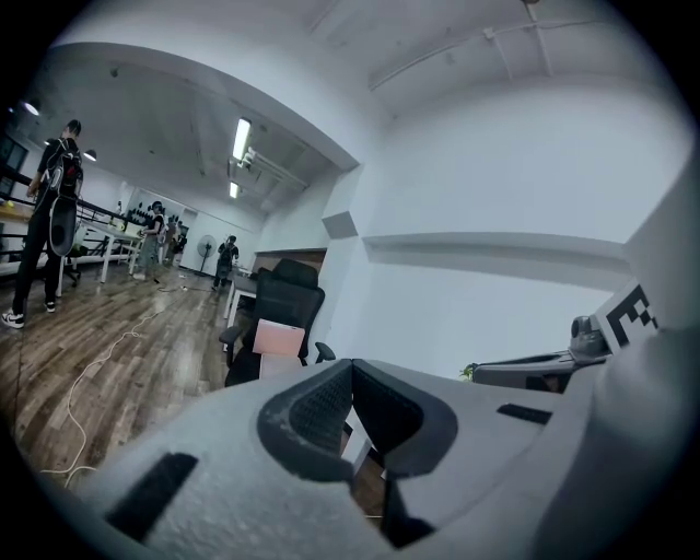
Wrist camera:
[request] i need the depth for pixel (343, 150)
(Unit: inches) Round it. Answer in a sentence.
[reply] Pixel (343, 150) sits about 46 in away.
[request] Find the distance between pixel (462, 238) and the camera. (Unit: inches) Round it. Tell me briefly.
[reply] Depth: 31 in.
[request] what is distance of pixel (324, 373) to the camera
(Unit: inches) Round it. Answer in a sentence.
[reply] Pixel (324, 373) sits about 3 in away.
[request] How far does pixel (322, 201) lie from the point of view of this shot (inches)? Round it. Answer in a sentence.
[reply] I'd estimate 88 in.
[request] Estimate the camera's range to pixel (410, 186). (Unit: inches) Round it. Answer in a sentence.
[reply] It's roughly 41 in from the lens.
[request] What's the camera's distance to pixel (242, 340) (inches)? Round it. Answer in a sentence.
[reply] It's 39 in away.
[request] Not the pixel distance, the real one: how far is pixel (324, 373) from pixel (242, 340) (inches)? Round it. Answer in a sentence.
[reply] The distance is about 49 in.
